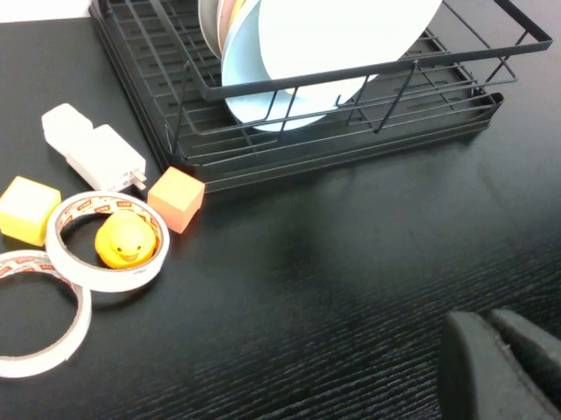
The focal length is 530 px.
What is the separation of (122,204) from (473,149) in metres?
0.428

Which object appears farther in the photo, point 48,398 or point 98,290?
point 98,290

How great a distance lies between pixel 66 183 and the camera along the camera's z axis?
19.46 inches

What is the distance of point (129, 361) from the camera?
1.337 ft

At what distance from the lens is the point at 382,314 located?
481mm

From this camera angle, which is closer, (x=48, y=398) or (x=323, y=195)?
(x=48, y=398)

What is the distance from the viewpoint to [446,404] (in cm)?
10.7

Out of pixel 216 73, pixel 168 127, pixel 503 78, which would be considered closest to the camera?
pixel 168 127

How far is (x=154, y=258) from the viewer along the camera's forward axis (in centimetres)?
43.6

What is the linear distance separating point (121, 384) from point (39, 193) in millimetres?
173

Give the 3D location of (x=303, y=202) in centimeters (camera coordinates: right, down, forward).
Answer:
(2.8, -1.4, 54.3)

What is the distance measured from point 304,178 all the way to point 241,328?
0.190 metres

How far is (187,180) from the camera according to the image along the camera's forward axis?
482 millimetres

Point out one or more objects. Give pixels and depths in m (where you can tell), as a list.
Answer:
- plate [351, 26]: 0.527 m
- rack [351, 115]

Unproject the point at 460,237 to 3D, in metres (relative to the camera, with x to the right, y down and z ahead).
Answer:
(0.194, 0.022, 0.560)

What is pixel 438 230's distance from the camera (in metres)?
0.560

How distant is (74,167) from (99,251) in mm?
105

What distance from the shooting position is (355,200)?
1.839ft
